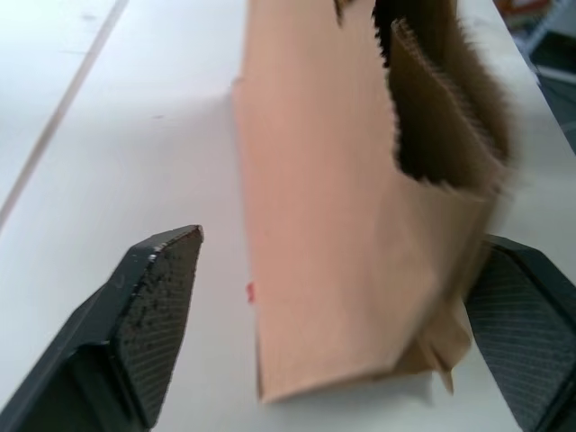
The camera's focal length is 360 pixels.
point column 117, row 282 depth: 7 centimeters
distance from camera to point column 139, row 283: 7 centimeters
distance from point column 139, row 283 to point column 490, row 286: 7 centimeters
which farther point column 509, row 43 or point column 248, row 368: point column 509, row 43
point column 117, row 282 to point column 509, row 43 straight line: 43 centimeters
depth to point column 490, row 286: 8 centimeters
